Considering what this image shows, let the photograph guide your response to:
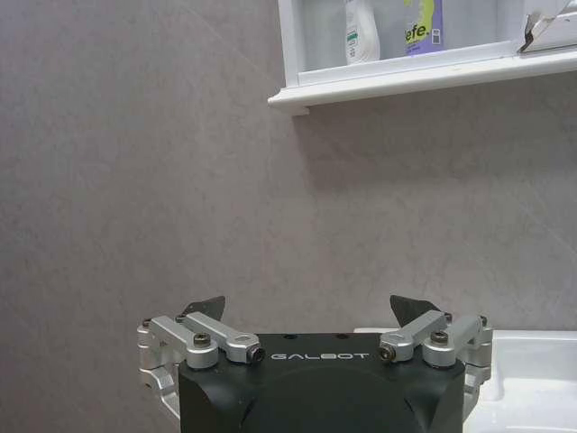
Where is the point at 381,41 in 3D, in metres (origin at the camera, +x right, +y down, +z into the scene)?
(0.137, -0.268, 0.526)

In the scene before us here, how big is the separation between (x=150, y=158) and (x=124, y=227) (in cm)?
15.2

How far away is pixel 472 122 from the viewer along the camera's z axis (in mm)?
520

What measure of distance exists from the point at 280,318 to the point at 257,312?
46mm

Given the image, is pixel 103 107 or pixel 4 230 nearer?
pixel 103 107

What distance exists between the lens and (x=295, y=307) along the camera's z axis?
2.114 feet

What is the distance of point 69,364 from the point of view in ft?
2.627

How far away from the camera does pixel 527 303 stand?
549 millimetres

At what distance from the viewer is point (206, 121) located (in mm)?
619

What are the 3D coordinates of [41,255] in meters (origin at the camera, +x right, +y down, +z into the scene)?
(-0.541, 0.075, 0.761)

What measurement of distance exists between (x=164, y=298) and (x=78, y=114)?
0.394 meters

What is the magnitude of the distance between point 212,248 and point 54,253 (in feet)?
1.218

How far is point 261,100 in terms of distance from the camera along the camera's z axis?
59.1cm

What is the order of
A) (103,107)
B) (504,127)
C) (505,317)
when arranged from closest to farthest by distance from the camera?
(504,127)
(505,317)
(103,107)

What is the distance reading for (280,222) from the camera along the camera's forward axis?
620 millimetres

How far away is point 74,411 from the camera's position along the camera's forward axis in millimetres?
826

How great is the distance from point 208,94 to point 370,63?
0.293 metres

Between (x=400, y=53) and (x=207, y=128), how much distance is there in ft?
1.100

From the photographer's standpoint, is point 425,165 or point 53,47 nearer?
point 425,165

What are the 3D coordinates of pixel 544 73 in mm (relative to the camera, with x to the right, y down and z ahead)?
(292, -169, 403)

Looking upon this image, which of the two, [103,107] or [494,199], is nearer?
[494,199]

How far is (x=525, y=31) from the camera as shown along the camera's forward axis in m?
0.388

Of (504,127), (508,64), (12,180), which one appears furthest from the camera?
(12,180)
